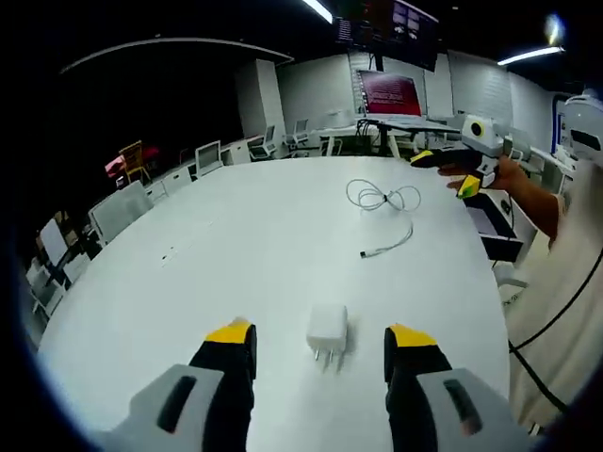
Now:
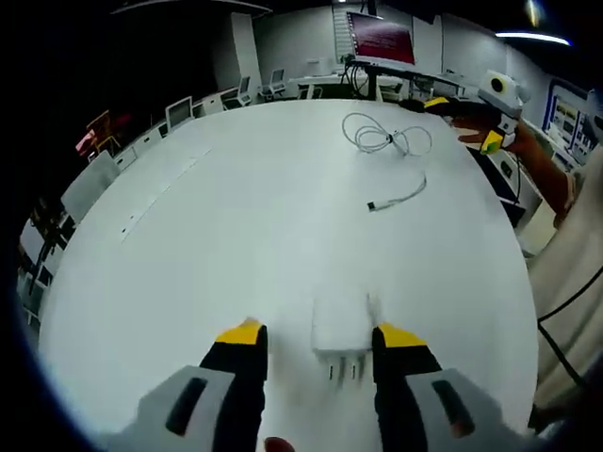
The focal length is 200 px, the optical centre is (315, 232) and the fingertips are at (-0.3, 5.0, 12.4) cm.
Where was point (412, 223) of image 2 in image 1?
[394, 265]
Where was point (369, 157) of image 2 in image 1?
[369, 214]
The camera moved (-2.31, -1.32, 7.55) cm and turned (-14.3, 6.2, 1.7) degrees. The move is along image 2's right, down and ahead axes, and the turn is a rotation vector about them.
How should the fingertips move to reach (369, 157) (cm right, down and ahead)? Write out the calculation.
In image 1: (369, 214)
Lens distortion: too large to triangulate
Depth by eye ≈ 28.6 cm
Right of the camera ≈ 8.3 cm
Down from the camera ≈ -11.5 cm
From the fingertips = (right, down, depth) - fingertips = (8.3, -11.5, 28.6) - (-0.3, 5.0, 12.4) = (8.6, -16.5, 16.2) cm
Would the fingertips close on that exact spot? no
